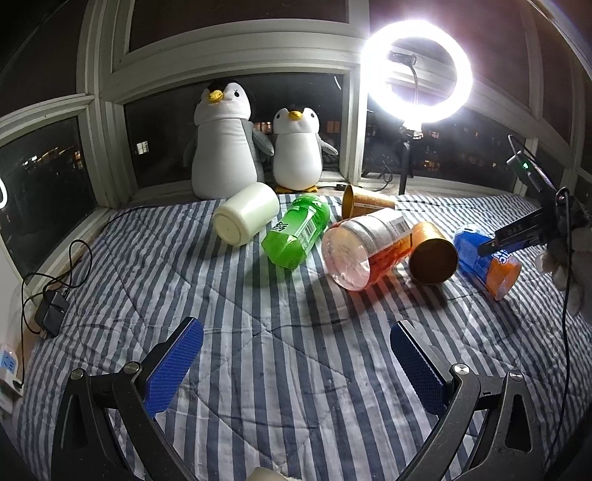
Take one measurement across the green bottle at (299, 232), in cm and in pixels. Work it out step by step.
True span ~ 5.5 cm
Edge pixels: (281, 218), (314, 244)
Span in the image = sqrt((314 - 281)**2 + (244 - 218)**2) = 42 px
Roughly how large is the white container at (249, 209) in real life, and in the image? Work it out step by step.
True span ~ 11.6 cm
Edge pixels: (219, 236), (272, 189)
Span in the image = sqrt((272 - 219)**2 + (236 - 189)**2) = 71 px
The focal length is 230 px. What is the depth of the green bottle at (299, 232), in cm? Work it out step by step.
Distance from the camera = focal length * true span / span in the image = 230 * 5.5 / 42 = 30.1 cm
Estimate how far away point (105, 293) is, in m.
0.253
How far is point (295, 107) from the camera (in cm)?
44.2
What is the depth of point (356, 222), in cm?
25.0
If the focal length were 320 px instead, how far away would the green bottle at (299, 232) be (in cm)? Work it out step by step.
Distance from the camera = focal length * true span / span in the image = 320 * 5.5 / 42 = 41.9 cm
